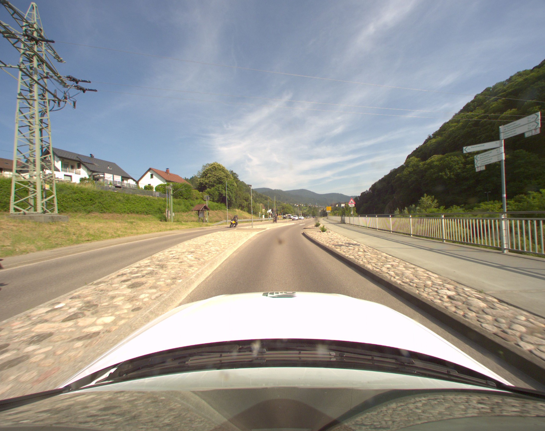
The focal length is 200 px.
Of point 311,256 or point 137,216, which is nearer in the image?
point 311,256

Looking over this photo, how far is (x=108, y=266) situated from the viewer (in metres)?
6.08

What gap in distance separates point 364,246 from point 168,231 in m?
20.2

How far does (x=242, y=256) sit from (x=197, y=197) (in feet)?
190

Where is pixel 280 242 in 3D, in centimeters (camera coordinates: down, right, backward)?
(164, 24, -1193)

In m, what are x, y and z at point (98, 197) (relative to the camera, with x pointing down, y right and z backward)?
(-2.71, -29.36, -33.69)

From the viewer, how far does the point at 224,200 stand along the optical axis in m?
73.3

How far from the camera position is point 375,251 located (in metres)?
7.28

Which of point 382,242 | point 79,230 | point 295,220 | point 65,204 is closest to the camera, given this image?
point 382,242

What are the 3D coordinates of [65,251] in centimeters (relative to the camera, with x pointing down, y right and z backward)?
(161, -928, -897)

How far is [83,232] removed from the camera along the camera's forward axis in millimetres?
13281

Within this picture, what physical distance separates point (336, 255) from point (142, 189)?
67.0 metres

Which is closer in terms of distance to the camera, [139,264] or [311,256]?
[139,264]

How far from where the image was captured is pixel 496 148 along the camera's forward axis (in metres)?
6.25

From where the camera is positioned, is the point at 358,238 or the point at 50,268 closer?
the point at 50,268

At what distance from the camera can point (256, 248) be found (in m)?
9.87

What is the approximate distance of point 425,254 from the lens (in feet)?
20.9

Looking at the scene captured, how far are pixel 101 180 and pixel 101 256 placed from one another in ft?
163

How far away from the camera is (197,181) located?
74.1 meters

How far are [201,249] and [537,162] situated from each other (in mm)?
128327

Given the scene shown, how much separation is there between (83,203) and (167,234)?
21157 millimetres

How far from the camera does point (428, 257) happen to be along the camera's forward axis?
587cm

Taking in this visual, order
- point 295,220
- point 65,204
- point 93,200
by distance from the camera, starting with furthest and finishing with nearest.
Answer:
point 295,220, point 93,200, point 65,204
